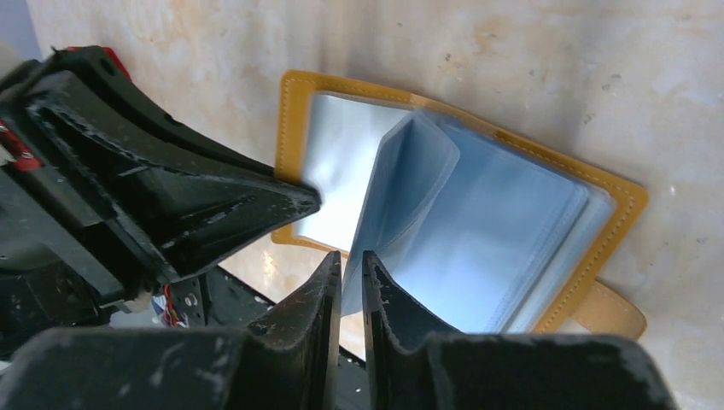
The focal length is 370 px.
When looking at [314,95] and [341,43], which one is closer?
[314,95]

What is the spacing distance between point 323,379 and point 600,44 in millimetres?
137

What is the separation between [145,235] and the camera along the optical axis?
158 millimetres

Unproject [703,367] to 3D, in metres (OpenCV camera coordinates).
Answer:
(0.125, 0.059, 0.134)

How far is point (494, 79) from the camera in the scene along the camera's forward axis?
14.9 cm

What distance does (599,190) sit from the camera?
13.1 centimetres

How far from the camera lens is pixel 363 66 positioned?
0.185 meters

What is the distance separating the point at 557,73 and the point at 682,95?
0.125ft

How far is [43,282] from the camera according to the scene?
16.7 cm

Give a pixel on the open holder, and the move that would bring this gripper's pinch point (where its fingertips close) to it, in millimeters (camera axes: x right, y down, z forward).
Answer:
[294, 111], offset (-27, -64, 19)

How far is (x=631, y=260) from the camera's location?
13.8 cm

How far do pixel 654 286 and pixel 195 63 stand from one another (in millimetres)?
304

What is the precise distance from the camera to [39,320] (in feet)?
0.559

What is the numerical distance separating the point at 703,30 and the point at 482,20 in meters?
0.068

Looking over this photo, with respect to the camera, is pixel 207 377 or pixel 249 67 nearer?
pixel 207 377

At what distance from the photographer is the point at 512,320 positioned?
0.508 ft

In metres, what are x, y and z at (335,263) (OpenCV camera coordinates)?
(-0.009, 0.019, 0.126)

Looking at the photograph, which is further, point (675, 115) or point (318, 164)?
point (318, 164)
